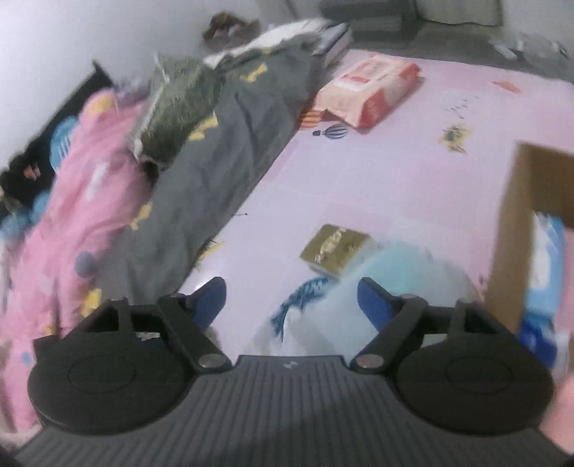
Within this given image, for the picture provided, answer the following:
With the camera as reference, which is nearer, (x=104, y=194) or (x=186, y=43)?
(x=104, y=194)

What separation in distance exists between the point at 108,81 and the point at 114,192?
2.048 metres

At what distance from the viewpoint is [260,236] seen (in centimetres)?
39.2

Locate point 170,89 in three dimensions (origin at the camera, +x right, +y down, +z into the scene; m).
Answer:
(-0.335, -0.352, 0.604)

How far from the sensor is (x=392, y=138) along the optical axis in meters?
0.395

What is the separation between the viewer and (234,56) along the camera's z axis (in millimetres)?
780

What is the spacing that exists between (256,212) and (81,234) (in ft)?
1.237

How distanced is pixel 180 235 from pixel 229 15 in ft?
8.921

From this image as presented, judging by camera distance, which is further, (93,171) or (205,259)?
(93,171)

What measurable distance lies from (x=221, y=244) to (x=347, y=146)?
0.256 metres

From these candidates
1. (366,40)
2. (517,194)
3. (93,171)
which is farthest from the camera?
(366,40)

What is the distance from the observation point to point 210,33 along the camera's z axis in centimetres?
215.5

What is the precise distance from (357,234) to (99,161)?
58.4 cm

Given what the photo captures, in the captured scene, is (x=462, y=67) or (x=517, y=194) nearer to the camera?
(x=517, y=194)

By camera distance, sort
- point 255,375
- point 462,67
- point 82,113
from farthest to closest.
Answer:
point 82,113 → point 462,67 → point 255,375

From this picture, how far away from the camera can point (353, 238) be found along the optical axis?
27.9 cm

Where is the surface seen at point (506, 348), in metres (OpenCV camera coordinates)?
(0.057, 0.035, 0.049)

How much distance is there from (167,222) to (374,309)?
1.274 ft

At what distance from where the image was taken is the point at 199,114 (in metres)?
0.596

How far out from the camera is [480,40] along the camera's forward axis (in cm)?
116.8

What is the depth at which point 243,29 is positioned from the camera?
6.891 feet

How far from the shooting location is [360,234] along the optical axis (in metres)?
0.279

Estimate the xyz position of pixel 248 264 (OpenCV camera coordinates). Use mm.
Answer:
(-65, 62, 373)
